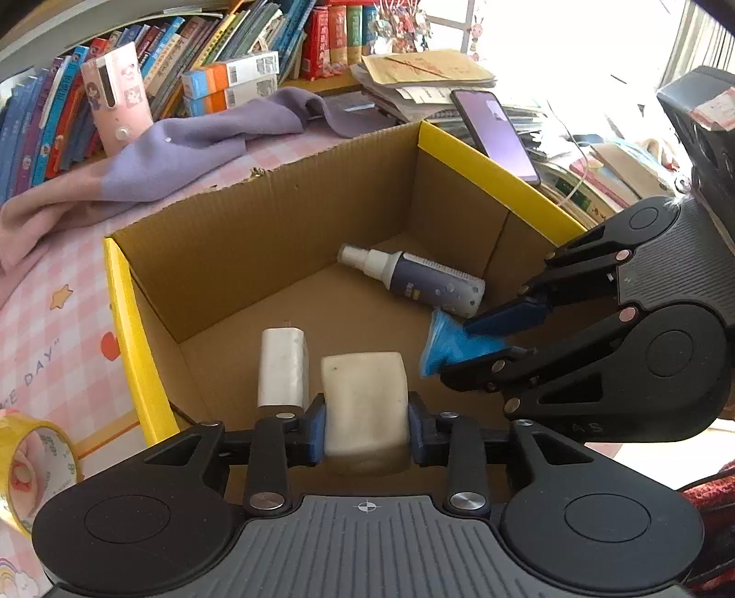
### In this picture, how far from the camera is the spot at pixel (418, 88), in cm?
39.0 cm

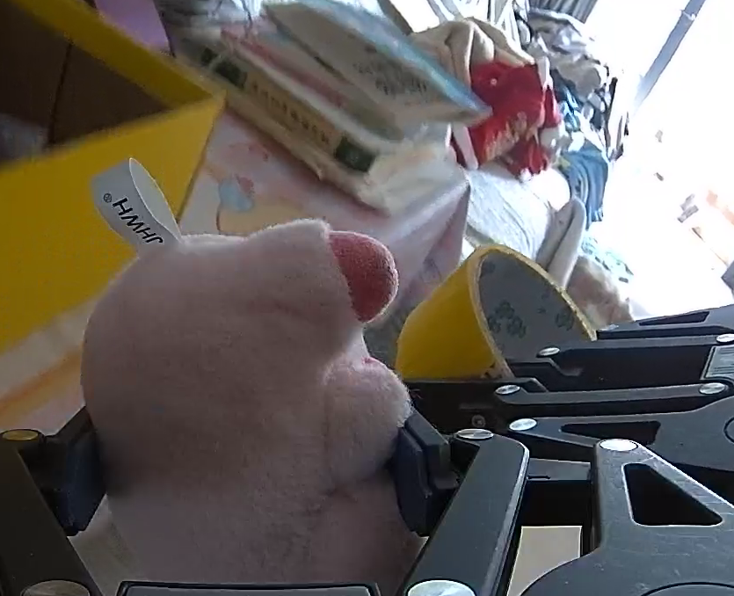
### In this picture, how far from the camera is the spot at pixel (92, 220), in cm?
28.6 cm

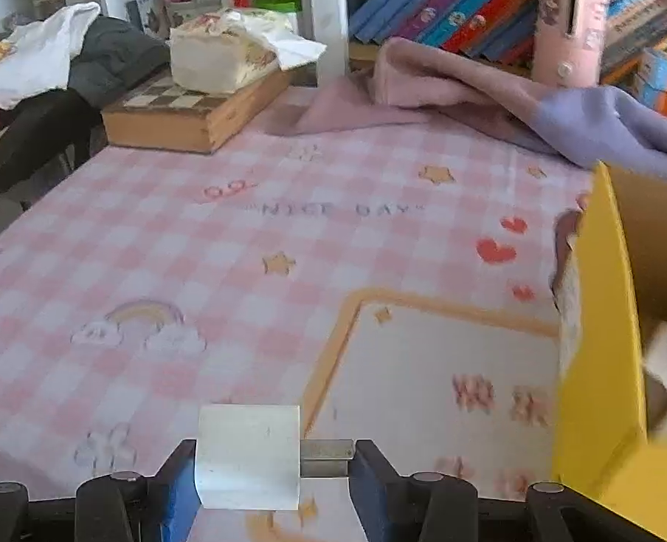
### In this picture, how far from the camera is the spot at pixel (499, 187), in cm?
52.9 cm

